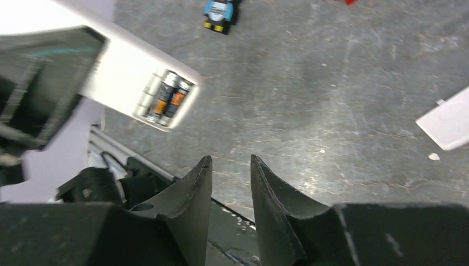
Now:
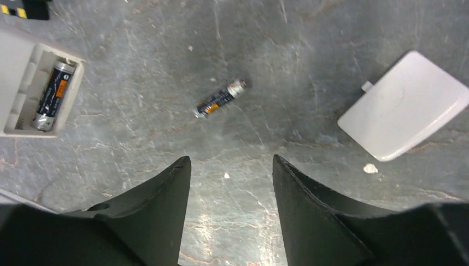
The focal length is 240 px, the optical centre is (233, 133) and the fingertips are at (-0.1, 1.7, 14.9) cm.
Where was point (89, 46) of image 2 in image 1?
[249, 53]
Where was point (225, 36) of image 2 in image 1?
[351, 61]
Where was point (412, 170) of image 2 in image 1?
[465, 160]
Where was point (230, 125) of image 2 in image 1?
[336, 115]
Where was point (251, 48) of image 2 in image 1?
[366, 70]
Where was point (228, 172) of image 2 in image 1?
[324, 148]
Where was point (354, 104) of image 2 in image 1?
[429, 112]
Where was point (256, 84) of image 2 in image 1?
[363, 92]
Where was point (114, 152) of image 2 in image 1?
[236, 125]
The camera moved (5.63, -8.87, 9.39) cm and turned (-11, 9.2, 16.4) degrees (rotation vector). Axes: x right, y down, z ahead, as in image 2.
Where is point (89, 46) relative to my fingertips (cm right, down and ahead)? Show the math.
Same point in image 1: (249, 53)
Lens distortion: small
Corrected for the turn = (249, 53) rotated by (11, -9.2, -16.4) degrees = (178, 1)
Shift in x = 178 - 89 = 89 px
Pixels from centre = 178 - 233 = -55 px
Depth = (focal length × move right - pixels from centre × move ahead) / shift = (240 × 5.63 - (-55) × 9.39) / 89 = (1351.2 - (-516.45)) / 89 = 1867.65 / 89 = 21.0 cm
Right of the camera ≈ -12.8 cm
Down from the camera ≈ -7.7 cm
From the fingertips = (right, down, depth) - fingertips = (-12.8, -7.7, 21.0) - (-0.1, 1.7, 14.9) = (-12.7, -9.4, 6.1) cm
Would the fingertips close on that exact spot? no
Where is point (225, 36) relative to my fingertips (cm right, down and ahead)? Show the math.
Same point in image 1: (351, 61)
Lens distortion: small
Corrected for the turn = (351, 61) rotated by (11, -9.2, -16.4) degrees = (283, -13)
Shift in x = 283 - 225 = 58 px
Pixels from centre = 283 - 233 = 50 px
Depth = (focal length × move right - pixels from centre × move ahead) / shift = (240 × 5.63 - 50 × 9.39) / 58 = (1351.2 - 469.5) / 58 = 881.7 / 58 = 15.2 cm
Right of the camera = (x - centre x) × depth / focal length = (225 - 233) × 15.2 / 240 = -0.5 cm
Down from the camera = (y - centre y) × depth / focal length = (36 - 133) × 15.2 / 240 = -6.1 cm
From the fingertips = (right, down, depth) - fingertips = (-0.5, -6.1, 15.2) - (-0.1, 1.7, 14.9) = (-0.4, -7.8, 0.3) cm
Would the fingertips close on that exact spot? no
